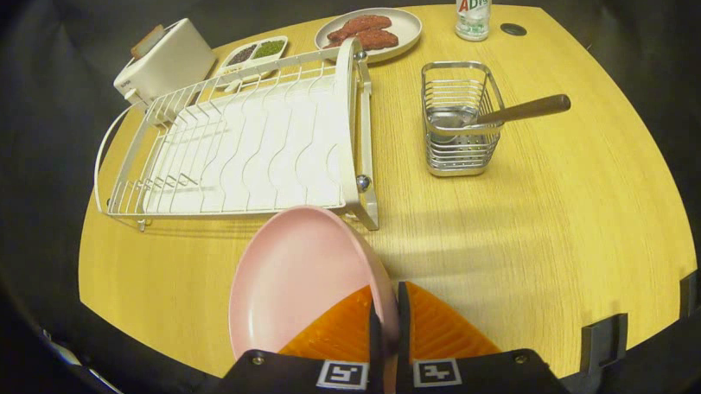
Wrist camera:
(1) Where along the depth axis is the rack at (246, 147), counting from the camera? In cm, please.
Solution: 37.8 centimetres from the camera.
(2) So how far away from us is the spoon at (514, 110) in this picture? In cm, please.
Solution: 17.3 centimetres from the camera.
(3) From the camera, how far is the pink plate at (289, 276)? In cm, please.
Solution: Estimated at 21.8 centimetres.
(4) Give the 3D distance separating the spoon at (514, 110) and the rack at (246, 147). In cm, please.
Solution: Looks like 33.7 centimetres.
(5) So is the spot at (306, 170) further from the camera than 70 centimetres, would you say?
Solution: no
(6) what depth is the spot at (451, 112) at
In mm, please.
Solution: Looks like 310 millimetres.
